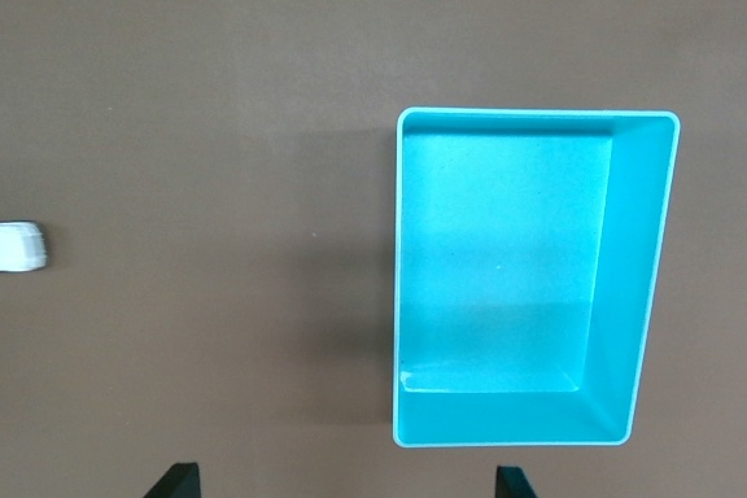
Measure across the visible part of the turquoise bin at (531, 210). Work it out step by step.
Physical span ≈ 25.6 cm
Edge pixels: (396, 276), (655, 280)
Span in the image = √((655 - 396)² + (280 - 276)²) = 259 px
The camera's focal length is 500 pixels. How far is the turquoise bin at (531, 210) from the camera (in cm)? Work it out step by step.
Distance from the camera = focal length · physical span / span in the image = 500 · 25.6 / 259 = 49.4 cm
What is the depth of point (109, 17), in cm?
47.9
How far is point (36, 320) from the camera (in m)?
0.559
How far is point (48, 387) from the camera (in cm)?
58.0
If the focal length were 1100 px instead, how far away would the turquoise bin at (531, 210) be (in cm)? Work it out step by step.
Distance from the camera = focal length · physical span / span in the image = 1100 · 25.6 / 259 = 108.7 cm
